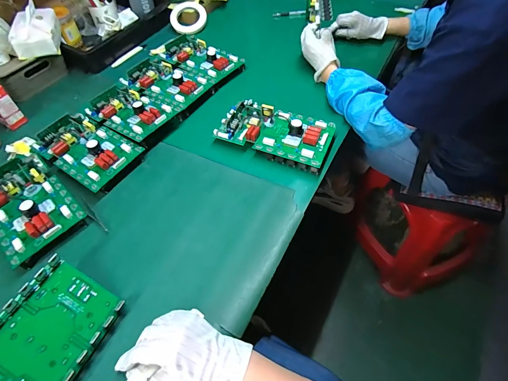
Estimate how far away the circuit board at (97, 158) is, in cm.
64.1
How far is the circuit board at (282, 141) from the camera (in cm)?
65.3
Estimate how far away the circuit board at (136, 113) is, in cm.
71.2
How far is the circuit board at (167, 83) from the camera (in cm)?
77.9
